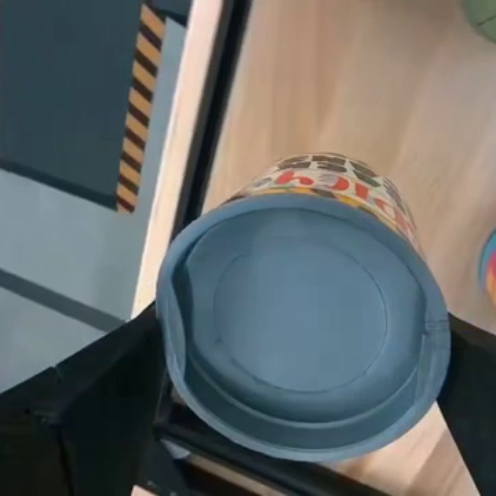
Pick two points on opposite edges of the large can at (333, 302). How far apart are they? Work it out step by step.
Real size ≈ 5.9 cm
Opposite edges: (168, 367), (426, 267)
Size in pixels = √((426 - 168)² + (367 - 267)²) = 277 px
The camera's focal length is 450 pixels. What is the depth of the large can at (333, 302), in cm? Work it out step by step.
Depth = focal length · real size / size in pixels = 450 · 5.9 / 277 = 9.6 cm
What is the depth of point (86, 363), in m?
0.07
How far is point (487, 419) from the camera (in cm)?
8.1
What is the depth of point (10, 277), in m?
1.49
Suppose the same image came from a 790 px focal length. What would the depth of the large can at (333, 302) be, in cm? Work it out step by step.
Depth = focal length · real size / size in pixels = 790 · 5.9 / 277 = 16.8 cm
